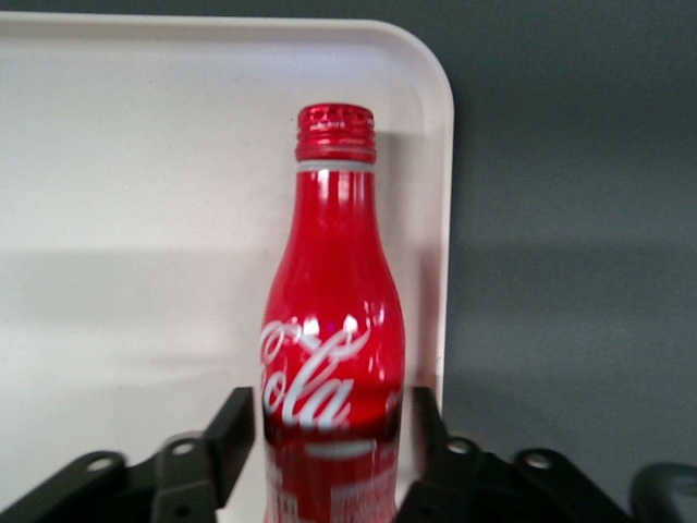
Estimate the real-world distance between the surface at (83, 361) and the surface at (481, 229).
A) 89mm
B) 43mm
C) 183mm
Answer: C)
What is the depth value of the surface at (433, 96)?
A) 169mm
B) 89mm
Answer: A)
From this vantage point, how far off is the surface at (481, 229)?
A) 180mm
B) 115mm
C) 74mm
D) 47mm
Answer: A)
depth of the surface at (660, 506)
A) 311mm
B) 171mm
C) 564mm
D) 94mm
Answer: B)
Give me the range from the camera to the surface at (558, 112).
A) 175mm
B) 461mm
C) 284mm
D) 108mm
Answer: A)
